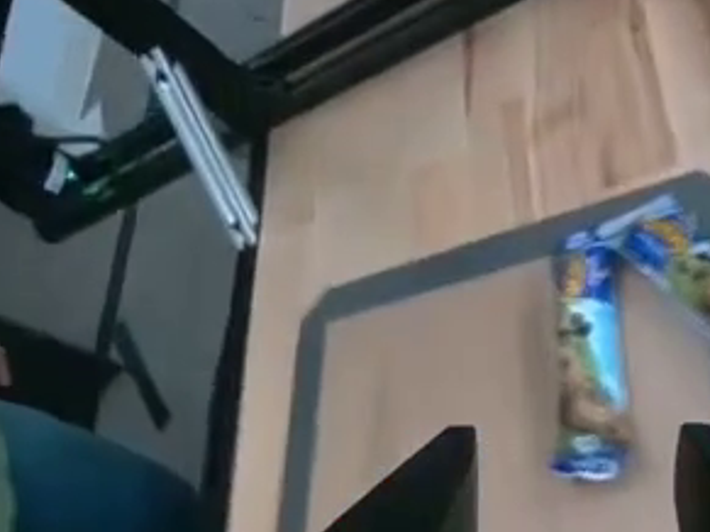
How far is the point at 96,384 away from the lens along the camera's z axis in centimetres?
233.2

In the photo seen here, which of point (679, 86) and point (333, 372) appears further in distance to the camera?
point (333, 372)

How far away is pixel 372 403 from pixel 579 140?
0.660 ft

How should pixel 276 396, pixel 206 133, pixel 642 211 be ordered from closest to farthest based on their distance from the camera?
1. pixel 642 211
2. pixel 276 396
3. pixel 206 133

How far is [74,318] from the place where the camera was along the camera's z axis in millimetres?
2506

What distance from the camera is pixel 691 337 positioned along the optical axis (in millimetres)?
361

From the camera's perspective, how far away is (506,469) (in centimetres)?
39.7

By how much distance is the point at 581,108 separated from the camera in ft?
1.563

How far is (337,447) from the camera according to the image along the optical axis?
48.3 cm

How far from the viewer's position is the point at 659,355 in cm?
36.8

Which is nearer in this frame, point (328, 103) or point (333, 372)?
point (333, 372)

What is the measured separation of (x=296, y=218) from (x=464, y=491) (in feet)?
1.768

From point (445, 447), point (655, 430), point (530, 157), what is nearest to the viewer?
point (445, 447)

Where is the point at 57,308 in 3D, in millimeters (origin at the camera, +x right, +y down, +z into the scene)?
(-871, 134, 2562)

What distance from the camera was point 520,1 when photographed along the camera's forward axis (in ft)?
1.836

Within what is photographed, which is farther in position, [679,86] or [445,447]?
[679,86]

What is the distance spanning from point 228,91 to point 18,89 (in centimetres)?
278.4

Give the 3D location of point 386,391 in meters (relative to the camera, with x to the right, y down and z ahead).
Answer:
(0.020, 0.076, 0.478)

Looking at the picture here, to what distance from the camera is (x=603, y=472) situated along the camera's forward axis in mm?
346

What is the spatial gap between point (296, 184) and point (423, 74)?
129mm

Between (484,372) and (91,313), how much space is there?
7.247 feet

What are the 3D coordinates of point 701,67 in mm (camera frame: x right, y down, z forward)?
(195, -113, 430)

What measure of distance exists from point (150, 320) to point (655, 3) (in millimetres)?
2061
